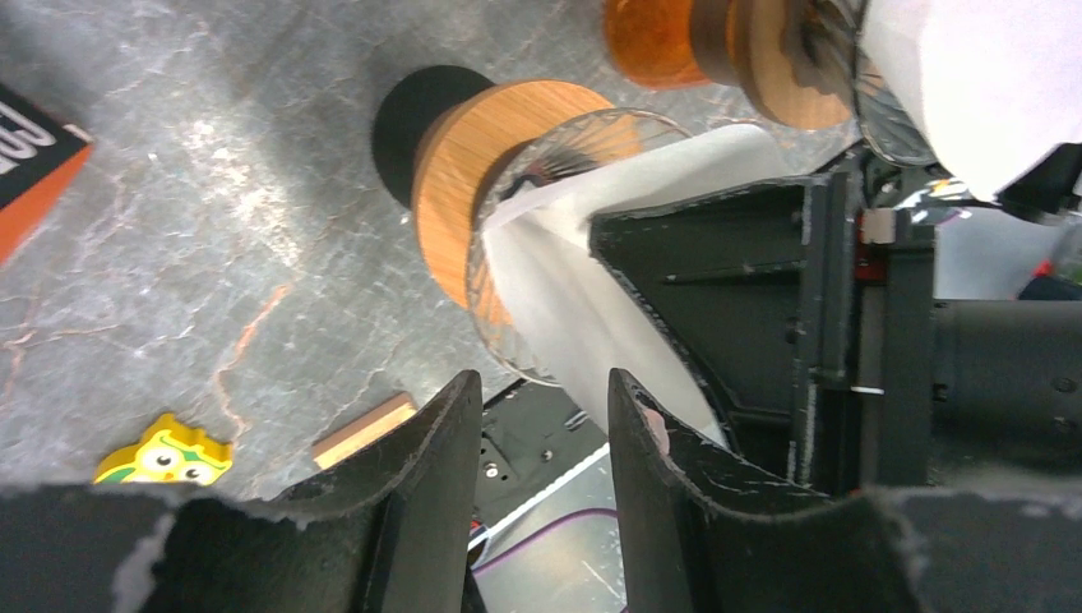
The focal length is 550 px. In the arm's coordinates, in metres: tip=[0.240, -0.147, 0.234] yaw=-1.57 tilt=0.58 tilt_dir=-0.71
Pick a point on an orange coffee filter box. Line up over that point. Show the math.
Orange coffee filter box: pixel (42, 146)
Going straight down, the gripper lands at: (460, 270)
Error right in the image ≈ -0.149 m
Error up in the image ≈ 0.043 m
Image right, in the arm's axes = (cos(yaw), sin(yaw)) = (cos(-1.57), sin(-1.57)) = (0.001, -1.000)
Image up, in the arm's axes = (-sin(yaw), cos(yaw)) = (1.000, 0.001)
Move = error right × image right + error up × image up = -0.149 × (0.001, -1.000) + 0.043 × (1.000, 0.001) = (0.043, 0.149) m
Goal = tip + move = (0.240, -0.147) + (0.043, 0.149) = (0.283, 0.002) m
Length of the move = √(0.043² + 0.149²) = 0.155 m
Lined up before the move (within 0.02 m)? 0.155 ≥ 0.02, so no
